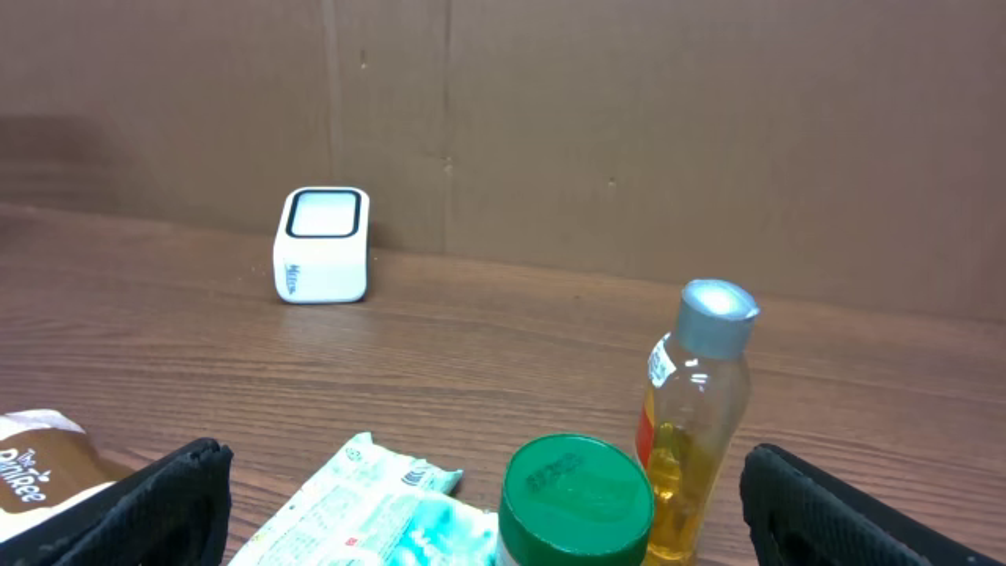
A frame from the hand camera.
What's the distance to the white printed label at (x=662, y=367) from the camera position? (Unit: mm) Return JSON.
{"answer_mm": 229}
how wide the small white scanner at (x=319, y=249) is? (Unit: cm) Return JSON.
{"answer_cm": 8.9}
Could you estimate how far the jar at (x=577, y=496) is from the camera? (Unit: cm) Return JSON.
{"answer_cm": 20.9}
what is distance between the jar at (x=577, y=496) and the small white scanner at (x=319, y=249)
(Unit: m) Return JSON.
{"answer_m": 0.377}
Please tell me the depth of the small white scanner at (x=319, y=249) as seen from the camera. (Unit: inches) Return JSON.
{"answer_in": 19.7}
